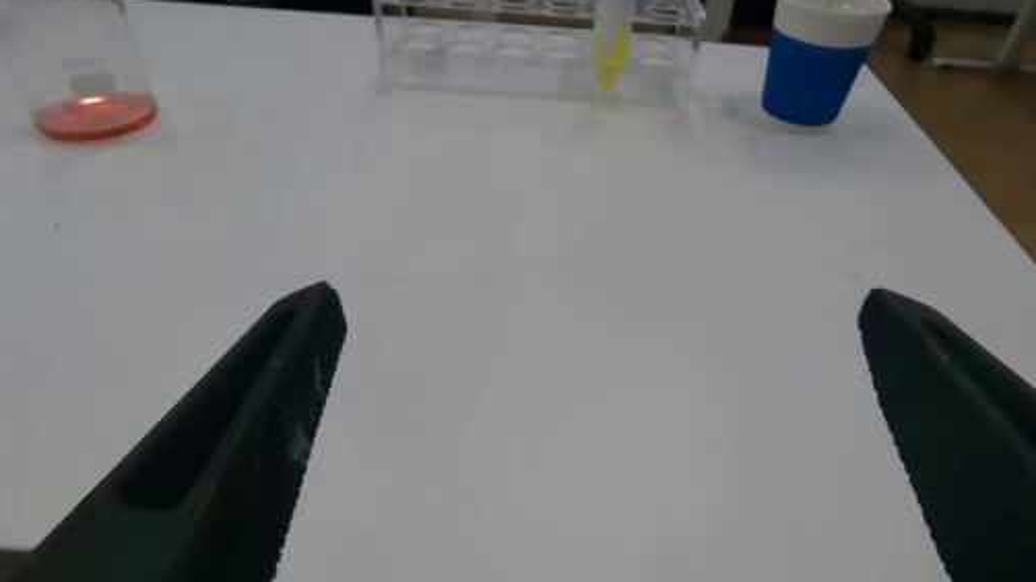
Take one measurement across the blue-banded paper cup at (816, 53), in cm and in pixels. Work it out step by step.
True span: about 6.5 cm
Endpoints: (770, 47), (864, 60)
Apparent span = sqrt((864 - 770)^2 + (60 - 47)^2) = 95 px
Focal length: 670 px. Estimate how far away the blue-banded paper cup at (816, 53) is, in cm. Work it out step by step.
Distance = focal length * true span / apparent span = 670 * 6.5 / 95 = 45.8 cm
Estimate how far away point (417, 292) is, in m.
0.342
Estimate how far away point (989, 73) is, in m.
2.655
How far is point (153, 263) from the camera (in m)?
0.346
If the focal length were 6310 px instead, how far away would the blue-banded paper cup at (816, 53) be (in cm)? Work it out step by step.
Distance = focal length * true span / apparent span = 6310 * 6.5 / 95 = 431.7 cm
